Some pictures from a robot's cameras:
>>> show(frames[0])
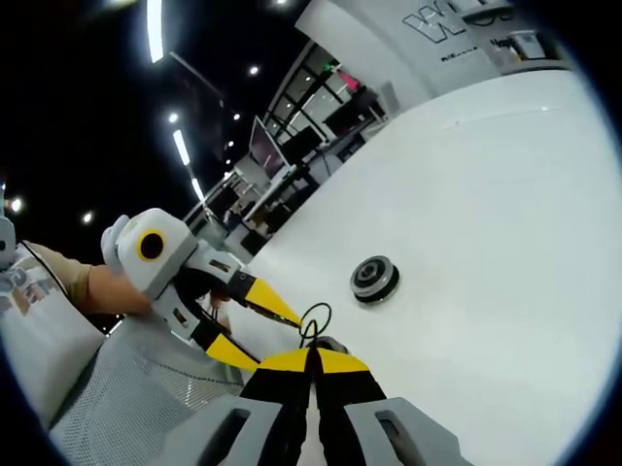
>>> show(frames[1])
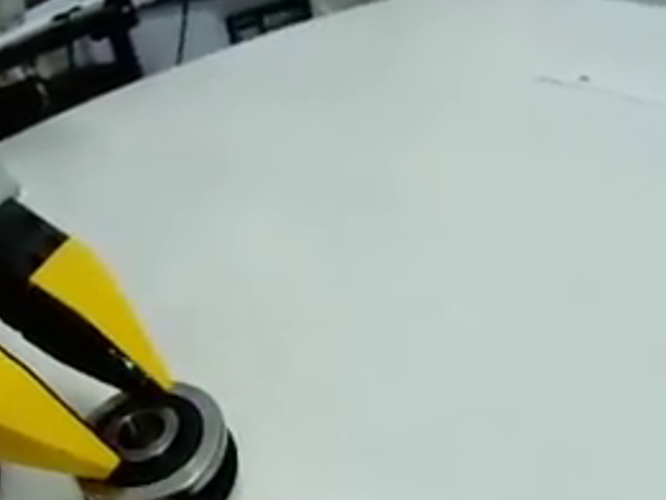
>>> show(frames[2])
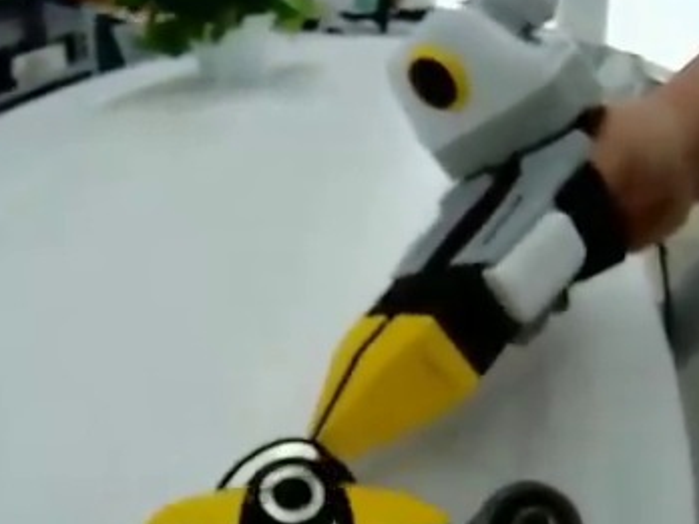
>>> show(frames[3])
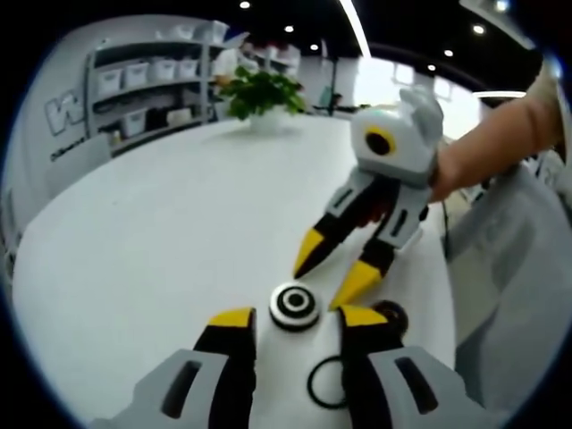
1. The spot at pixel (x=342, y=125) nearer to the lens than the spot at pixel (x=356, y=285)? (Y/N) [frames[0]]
N
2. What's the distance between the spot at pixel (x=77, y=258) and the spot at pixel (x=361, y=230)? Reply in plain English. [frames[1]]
From the spot at pixel (x=77, y=258) to the spot at pixel (x=361, y=230) it is 134 mm.
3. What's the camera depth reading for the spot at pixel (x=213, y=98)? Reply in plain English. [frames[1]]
The spot at pixel (x=213, y=98) sits 470 mm from the camera.
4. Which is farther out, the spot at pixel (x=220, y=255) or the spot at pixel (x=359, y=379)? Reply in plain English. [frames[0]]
As for the spot at pixel (x=220, y=255) and the spot at pixel (x=359, y=379), the farther away is the spot at pixel (x=220, y=255).
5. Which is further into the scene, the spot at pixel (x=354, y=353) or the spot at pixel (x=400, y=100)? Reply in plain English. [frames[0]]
Measured from the camera, the farther of the spot at pixel (x=354, y=353) and the spot at pixel (x=400, y=100) is the spot at pixel (x=400, y=100).
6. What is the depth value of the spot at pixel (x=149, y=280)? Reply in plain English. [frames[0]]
Looking through the camera, the spot at pixel (x=149, y=280) is about 128 mm away.
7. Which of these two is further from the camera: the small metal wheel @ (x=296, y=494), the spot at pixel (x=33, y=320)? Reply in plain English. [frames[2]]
Of the small metal wheel @ (x=296, y=494) and the spot at pixel (x=33, y=320), the one with the larger depth is the spot at pixel (x=33, y=320).
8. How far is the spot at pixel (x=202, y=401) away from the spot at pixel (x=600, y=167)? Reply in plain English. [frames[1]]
The straight-line distance between the spot at pixel (x=202, y=401) and the spot at pixel (x=600, y=167) is 238 mm.
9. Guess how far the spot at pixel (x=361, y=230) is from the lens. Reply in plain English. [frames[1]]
The distance from the camera to the spot at pixel (x=361, y=230) is 238 mm.
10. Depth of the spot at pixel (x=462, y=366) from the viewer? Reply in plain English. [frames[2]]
Measured from the camera, the spot at pixel (x=462, y=366) is 112 mm away.
